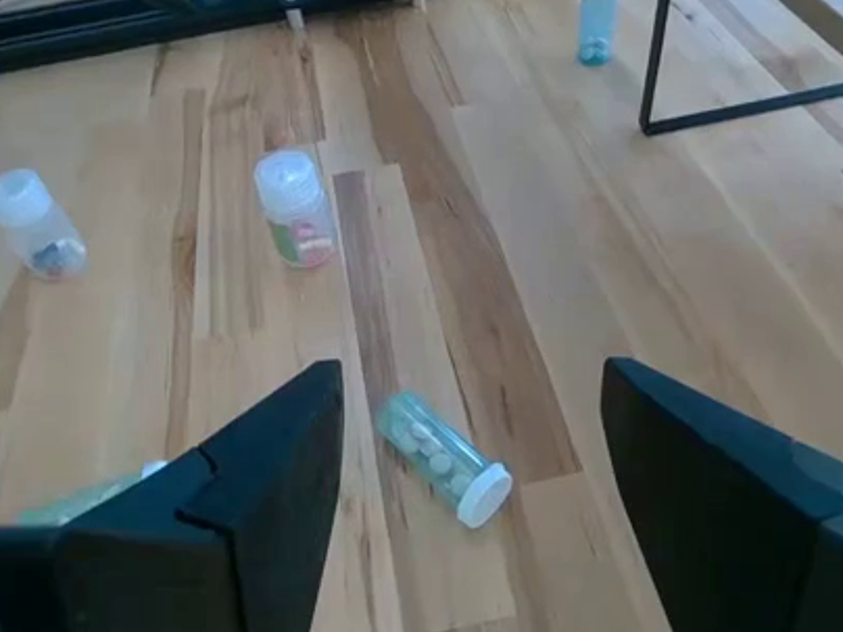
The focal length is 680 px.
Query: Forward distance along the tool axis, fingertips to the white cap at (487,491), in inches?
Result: 5.0
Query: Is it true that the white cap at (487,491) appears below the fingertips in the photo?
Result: yes
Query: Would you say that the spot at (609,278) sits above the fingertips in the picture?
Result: yes
